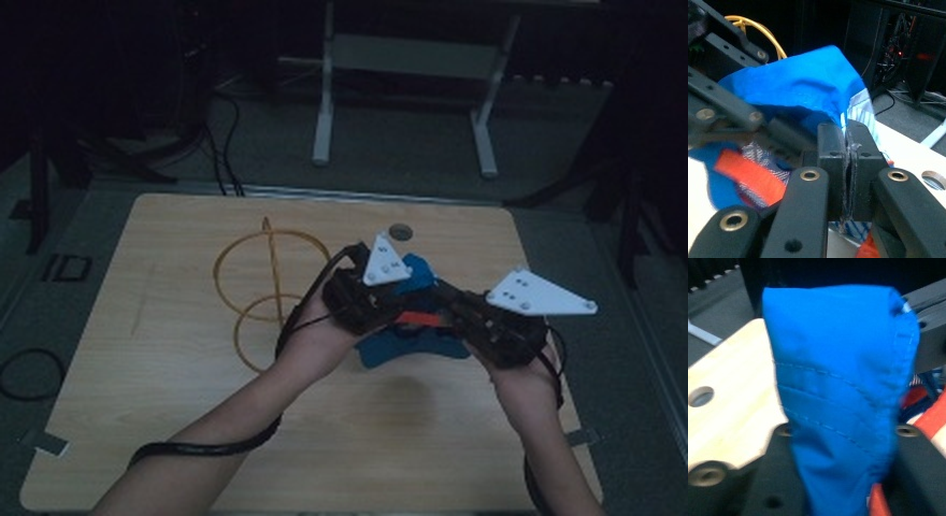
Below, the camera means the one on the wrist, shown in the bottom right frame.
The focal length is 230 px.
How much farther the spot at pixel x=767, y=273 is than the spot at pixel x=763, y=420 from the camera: 1020 millimeters.
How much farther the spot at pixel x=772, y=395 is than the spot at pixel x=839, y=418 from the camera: 344 millimeters.
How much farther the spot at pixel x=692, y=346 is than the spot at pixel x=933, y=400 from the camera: 1453 millimeters.
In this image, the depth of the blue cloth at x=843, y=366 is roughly 63 millimeters.
